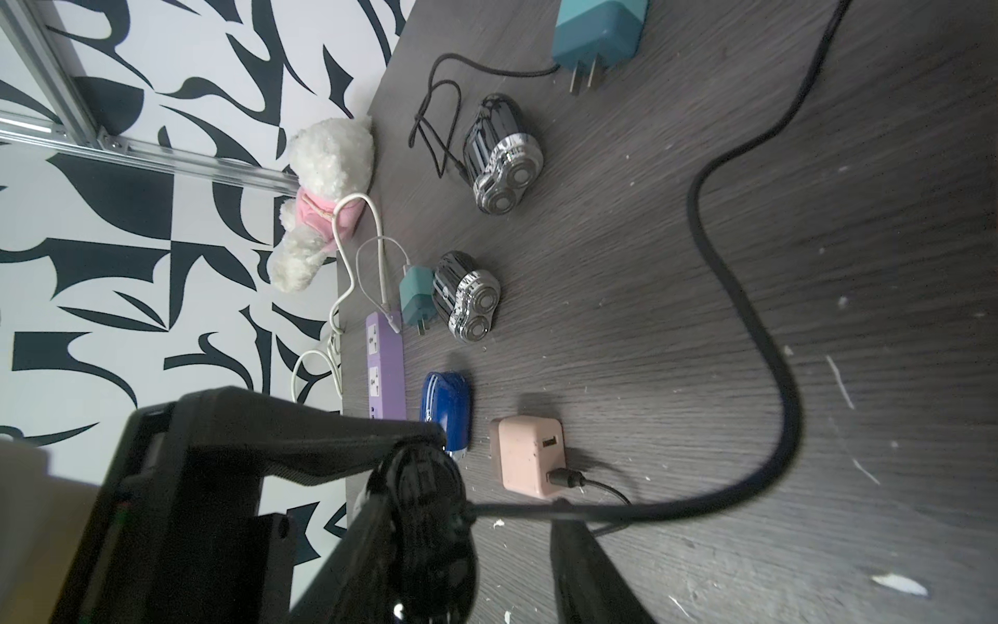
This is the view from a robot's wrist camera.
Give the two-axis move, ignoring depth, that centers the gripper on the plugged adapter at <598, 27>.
Right: 5.4 centimeters, up: 12.8 centimeters.
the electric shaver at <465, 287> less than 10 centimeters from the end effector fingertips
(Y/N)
N.
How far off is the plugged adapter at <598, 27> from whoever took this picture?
~16.8 centimeters.
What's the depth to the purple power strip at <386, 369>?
~42.4 centimeters.
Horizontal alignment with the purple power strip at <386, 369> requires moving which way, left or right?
Left.
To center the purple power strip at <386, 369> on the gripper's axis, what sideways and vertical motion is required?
Left: 11.9 centimeters, down: 15.7 centimeters.
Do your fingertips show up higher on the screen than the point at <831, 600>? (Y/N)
Y.
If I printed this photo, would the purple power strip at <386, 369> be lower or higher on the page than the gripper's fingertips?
Higher.
